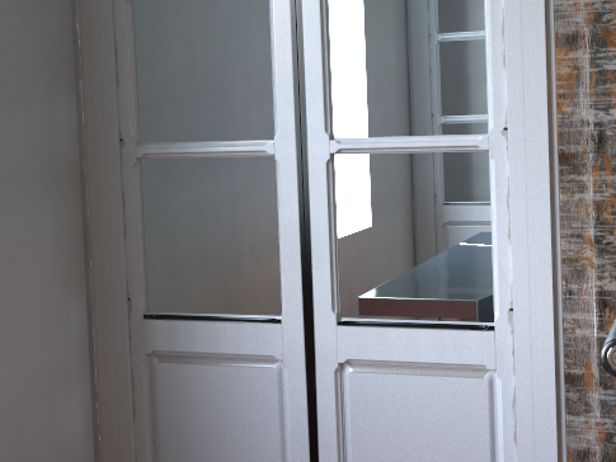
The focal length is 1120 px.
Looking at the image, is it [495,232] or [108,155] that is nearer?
[495,232]

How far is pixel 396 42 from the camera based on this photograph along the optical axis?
8.84 feet

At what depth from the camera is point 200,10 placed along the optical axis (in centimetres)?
288

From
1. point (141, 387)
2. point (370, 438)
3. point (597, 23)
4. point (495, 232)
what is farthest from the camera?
point (141, 387)

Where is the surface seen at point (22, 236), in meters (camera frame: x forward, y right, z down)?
(2.81, -0.71, 0.01)

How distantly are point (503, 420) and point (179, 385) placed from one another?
2.86 ft

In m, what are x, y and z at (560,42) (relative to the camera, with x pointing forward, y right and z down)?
(2.52, 0.57, -0.43)

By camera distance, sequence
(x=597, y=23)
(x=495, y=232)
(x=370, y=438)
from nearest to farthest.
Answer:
(x=597, y=23)
(x=495, y=232)
(x=370, y=438)

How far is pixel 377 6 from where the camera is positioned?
8.87 feet

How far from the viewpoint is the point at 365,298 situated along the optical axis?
281cm

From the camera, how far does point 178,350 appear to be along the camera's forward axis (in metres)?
3.00

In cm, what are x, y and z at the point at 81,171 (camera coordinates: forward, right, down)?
(305, -61, -16)

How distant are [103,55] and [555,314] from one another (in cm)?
134

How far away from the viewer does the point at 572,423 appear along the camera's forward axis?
103 inches

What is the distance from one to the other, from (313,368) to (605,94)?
3.26 ft

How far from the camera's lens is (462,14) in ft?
8.62

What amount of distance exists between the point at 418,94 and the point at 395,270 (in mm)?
436

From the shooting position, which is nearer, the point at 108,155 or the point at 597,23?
the point at 597,23

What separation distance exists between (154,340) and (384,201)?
747 mm

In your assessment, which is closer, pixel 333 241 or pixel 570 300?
pixel 570 300

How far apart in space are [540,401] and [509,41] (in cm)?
84

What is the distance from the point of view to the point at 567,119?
8.30 feet

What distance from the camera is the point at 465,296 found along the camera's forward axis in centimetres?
271
